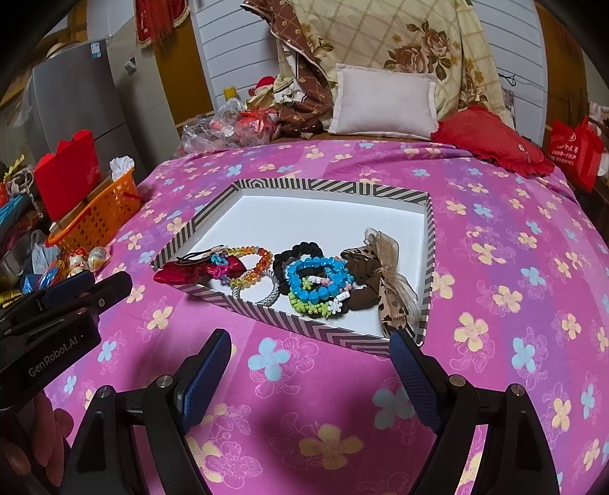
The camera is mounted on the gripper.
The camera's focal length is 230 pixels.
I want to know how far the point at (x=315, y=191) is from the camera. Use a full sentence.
The distance from the camera to the point at (x=315, y=191) is 35.7cm.
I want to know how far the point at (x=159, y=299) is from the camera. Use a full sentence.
The distance from the camera to the point at (x=159, y=299) is 27.6cm.
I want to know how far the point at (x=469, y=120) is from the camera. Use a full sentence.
The distance from the camera to the point at (x=469, y=120) is 50.8cm.
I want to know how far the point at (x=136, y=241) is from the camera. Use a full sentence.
The distance from the camera to the point at (x=136, y=241) is 38.6cm.
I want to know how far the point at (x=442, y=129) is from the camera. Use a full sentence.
The distance from the camera to the point at (x=442, y=129) is 60.0cm.
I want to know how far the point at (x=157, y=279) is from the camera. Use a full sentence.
The distance from the camera to the point at (x=157, y=279) is 21.4cm.
